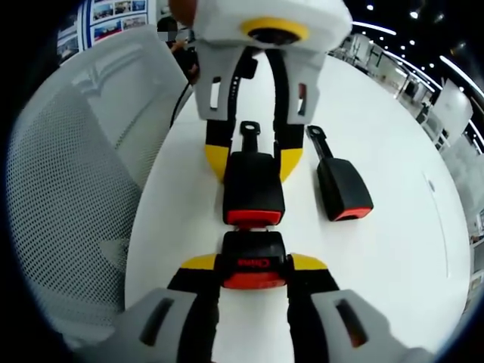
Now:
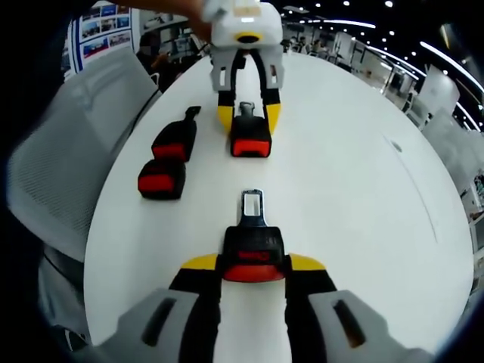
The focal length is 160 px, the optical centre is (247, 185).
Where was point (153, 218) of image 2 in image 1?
[235, 310]
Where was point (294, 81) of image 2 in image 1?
[342, 95]
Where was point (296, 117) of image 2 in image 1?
[364, 154]
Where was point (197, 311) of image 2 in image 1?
on the gripper
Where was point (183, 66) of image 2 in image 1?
hidden
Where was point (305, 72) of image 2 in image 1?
[344, 82]
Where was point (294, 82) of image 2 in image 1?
[343, 97]
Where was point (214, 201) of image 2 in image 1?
hidden
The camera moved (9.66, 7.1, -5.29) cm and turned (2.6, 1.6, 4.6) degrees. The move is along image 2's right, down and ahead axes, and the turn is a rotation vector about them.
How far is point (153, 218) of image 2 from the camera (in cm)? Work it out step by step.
Match in image 1: (235, 310)
Lens distortion: too large to triangulate
Depth by eye ≈ 14.8 cm
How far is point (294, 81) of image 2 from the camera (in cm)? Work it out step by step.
Match in image 1: (342, 95)
Lens distortion: too large to triangulate
Depth by eye ≈ 43.1 cm
